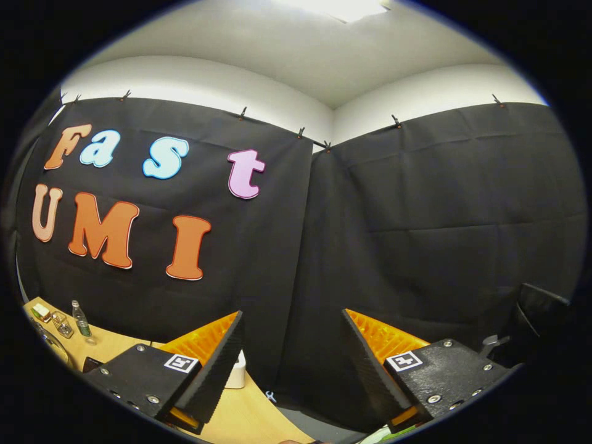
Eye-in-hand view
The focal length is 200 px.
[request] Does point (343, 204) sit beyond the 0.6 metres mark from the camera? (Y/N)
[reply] Y
